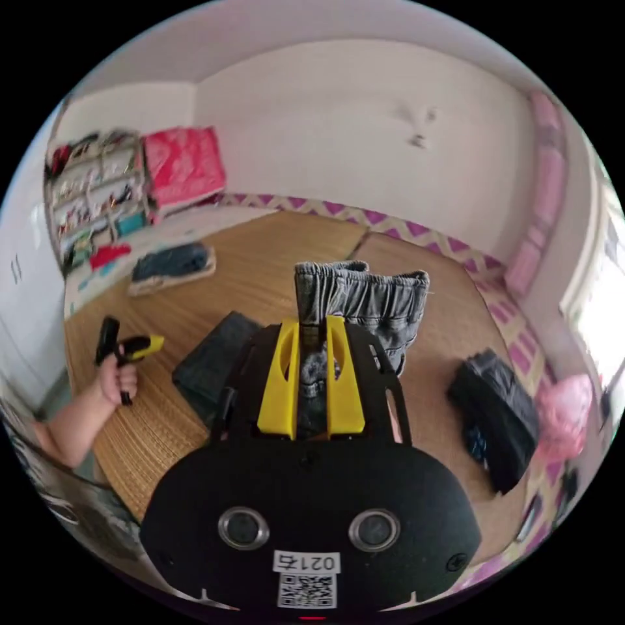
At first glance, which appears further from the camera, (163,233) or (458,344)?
(163,233)

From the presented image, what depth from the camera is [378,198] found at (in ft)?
5.57

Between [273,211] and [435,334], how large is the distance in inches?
87.64

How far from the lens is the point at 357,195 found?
5.790 ft

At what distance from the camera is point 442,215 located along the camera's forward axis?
1.51m

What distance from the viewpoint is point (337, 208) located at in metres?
1.93

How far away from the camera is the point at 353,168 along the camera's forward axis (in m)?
1.59

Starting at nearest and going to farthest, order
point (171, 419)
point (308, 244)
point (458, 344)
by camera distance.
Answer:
point (171, 419) < point (458, 344) < point (308, 244)

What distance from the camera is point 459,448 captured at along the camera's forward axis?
1.271ft

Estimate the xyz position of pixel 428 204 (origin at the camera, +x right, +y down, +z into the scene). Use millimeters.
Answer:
(1177, -1192, 1511)

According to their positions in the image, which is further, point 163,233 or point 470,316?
point 163,233

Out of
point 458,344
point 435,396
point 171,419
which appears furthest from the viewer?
point 458,344

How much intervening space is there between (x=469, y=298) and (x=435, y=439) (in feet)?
3.82

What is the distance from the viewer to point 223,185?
2198 millimetres

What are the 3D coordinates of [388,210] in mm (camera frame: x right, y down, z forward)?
(794, -1179, 1733)

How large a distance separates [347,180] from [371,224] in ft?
1.87

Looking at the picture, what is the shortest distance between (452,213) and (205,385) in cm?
238.9

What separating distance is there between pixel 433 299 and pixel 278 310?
36.07 inches

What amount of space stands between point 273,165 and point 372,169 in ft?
4.06

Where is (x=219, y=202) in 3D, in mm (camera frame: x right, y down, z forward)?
(-1548, -1869, 2413)

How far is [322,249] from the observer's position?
1.26m

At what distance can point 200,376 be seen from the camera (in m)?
0.47
